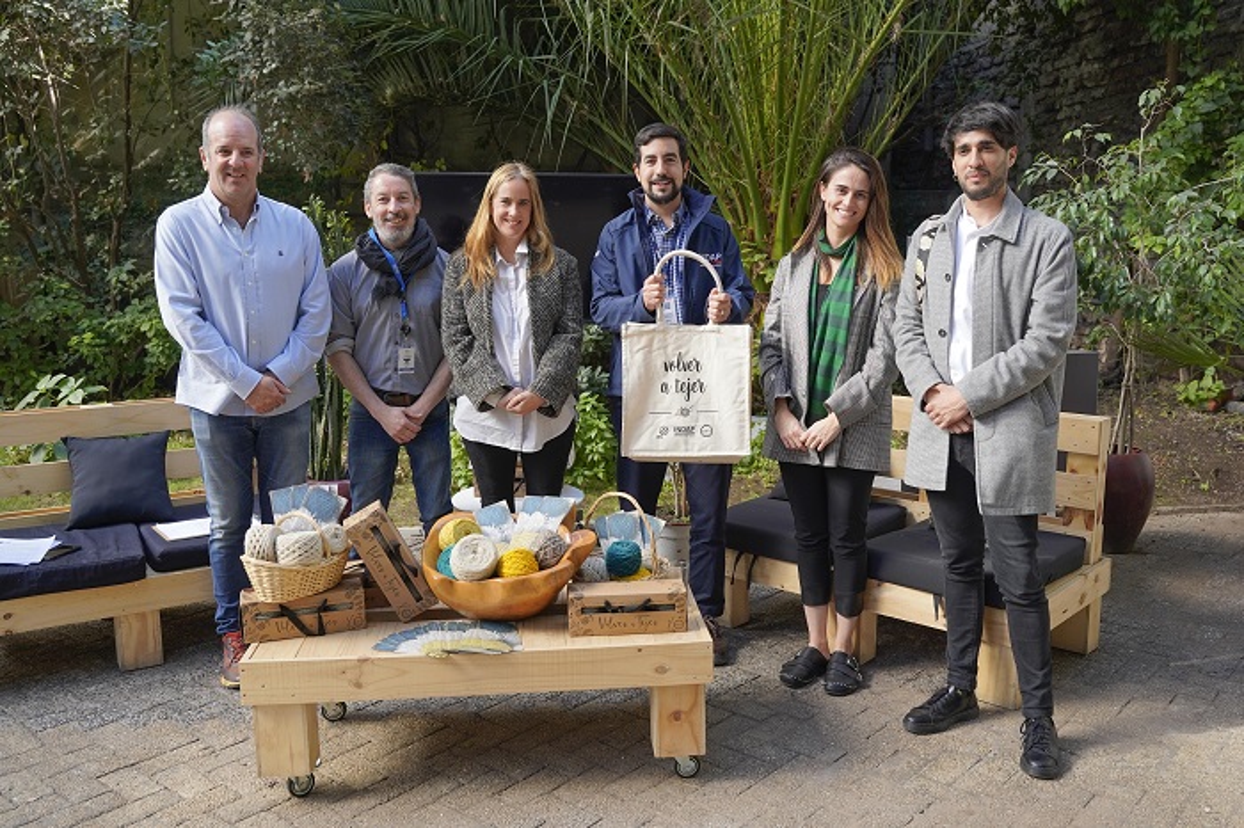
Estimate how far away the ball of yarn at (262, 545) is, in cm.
302.3
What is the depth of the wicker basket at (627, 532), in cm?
331.6
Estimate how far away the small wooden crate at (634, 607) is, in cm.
310.0
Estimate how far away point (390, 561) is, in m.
3.172
